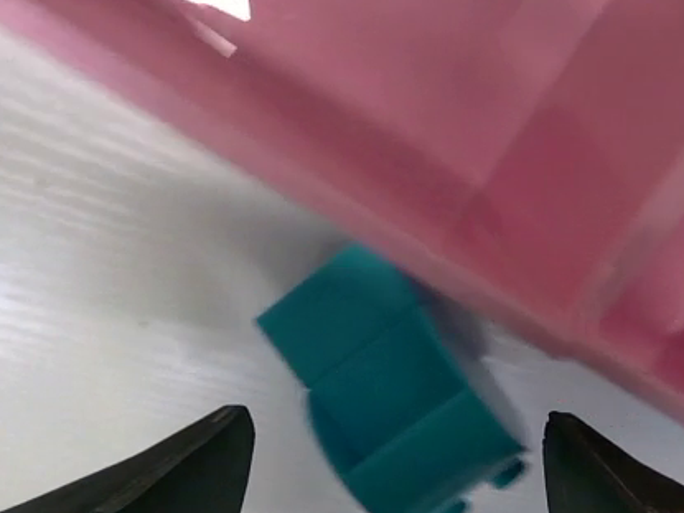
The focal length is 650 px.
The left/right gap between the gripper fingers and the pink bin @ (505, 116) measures 27 mm to the right.
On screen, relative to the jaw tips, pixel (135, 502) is lower.
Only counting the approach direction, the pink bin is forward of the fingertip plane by 58 mm.
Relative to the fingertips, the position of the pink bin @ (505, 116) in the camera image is higher.
